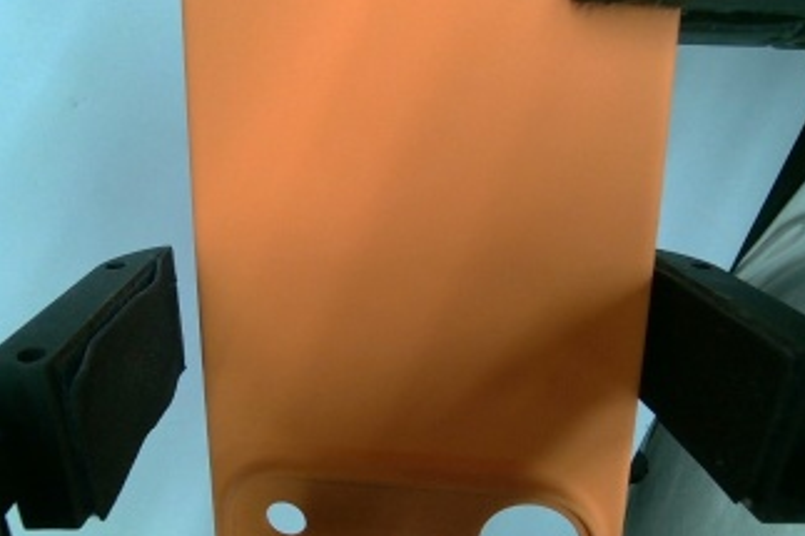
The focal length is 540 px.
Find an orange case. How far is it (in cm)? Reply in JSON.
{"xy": [429, 110], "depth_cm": 7.4}
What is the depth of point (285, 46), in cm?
7.3
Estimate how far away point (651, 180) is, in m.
0.075
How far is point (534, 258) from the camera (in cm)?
7.8
